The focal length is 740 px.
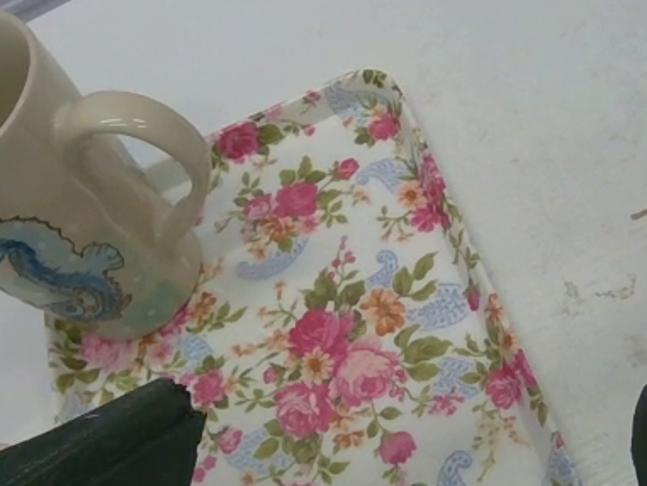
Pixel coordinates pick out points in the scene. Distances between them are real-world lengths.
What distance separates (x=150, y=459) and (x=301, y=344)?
0.733 ft

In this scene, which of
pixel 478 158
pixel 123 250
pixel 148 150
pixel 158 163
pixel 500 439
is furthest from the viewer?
pixel 148 150

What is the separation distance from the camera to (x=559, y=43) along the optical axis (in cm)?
39.3

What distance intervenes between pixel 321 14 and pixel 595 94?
7.09 inches

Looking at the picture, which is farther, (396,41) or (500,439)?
(396,41)

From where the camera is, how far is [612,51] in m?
0.377

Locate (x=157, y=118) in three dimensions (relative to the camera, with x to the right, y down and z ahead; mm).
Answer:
(-59, -45, 287)

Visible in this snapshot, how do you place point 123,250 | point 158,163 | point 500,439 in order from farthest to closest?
point 158,163 > point 123,250 > point 500,439

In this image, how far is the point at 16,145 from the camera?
278 mm

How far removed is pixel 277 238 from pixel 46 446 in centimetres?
28.0

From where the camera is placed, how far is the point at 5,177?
0.919ft

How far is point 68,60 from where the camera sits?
526mm

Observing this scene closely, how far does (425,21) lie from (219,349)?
0.221 m

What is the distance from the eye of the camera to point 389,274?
0.353m

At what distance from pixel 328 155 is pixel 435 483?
0.187 meters

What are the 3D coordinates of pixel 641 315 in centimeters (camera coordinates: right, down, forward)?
(13.8, 3.1, 30.2)

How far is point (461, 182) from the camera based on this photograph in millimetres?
369

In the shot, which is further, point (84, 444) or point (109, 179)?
point (109, 179)

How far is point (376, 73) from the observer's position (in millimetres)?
402

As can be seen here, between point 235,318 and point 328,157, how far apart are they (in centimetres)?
10.1

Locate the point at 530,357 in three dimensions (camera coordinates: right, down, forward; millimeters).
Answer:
(91, 50, 310)

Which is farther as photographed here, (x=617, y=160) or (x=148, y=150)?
(x=148, y=150)

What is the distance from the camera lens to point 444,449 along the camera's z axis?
0.300 m
